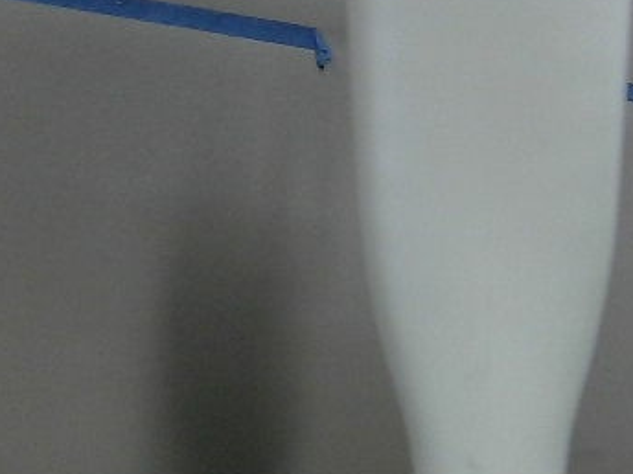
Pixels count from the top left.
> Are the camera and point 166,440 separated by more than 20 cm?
Yep
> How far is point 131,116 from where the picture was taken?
Roughly 39.2 cm
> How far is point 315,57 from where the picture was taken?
Roughly 38.5 cm
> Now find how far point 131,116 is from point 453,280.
Roughly 29.4 cm
